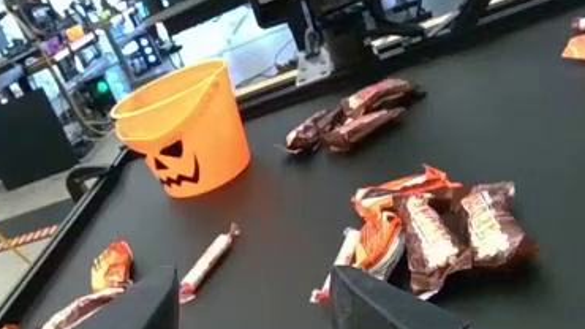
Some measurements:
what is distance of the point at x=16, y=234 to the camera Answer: approx. 3249 millimeters
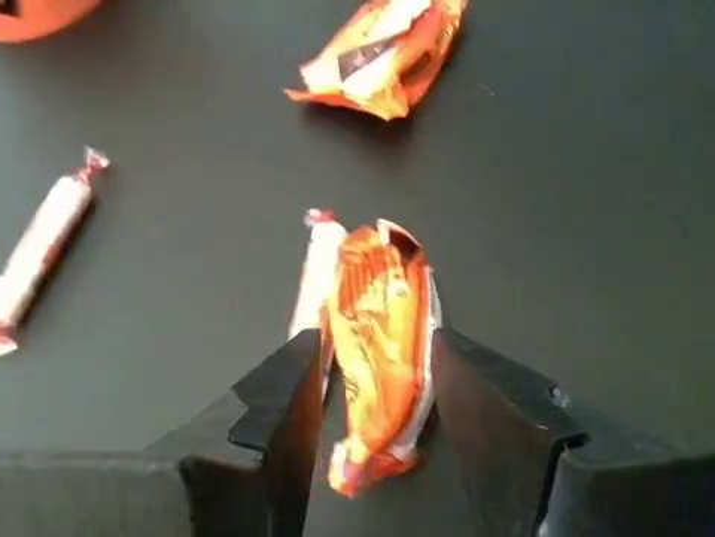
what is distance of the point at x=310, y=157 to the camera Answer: approx. 192 millimeters
